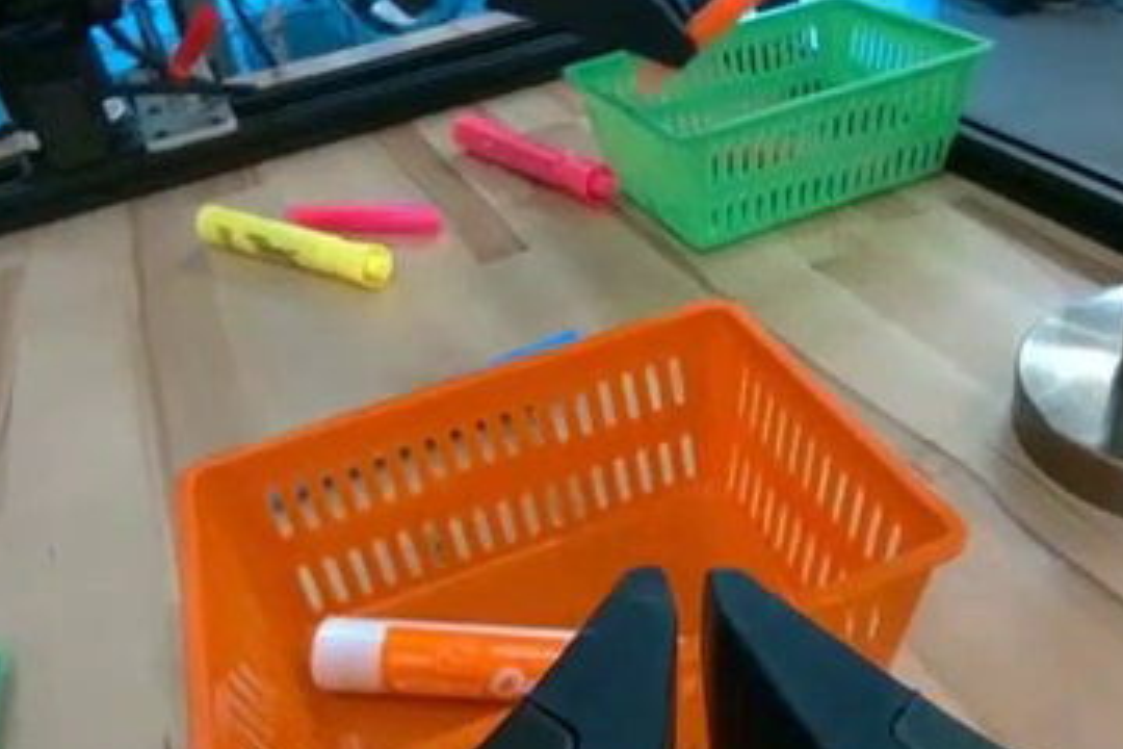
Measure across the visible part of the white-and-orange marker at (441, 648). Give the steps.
Actual size ≈ 1.8 cm
Opposite edges: (438, 696), (444, 622)
Size in pixels = √((444 - 438)² + (696 - 622)²) = 74 px
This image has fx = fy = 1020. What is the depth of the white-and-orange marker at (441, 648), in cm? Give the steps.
Distance = focal length × actual size / size in pixels = 1020 × 1.8 / 74 = 24.8 cm
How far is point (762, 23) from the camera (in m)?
0.482
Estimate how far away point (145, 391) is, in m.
0.394
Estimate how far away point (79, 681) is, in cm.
27.7
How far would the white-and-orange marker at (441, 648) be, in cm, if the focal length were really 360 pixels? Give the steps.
Distance = focal length × actual size / size in pixels = 360 × 1.8 / 74 = 8.8 cm
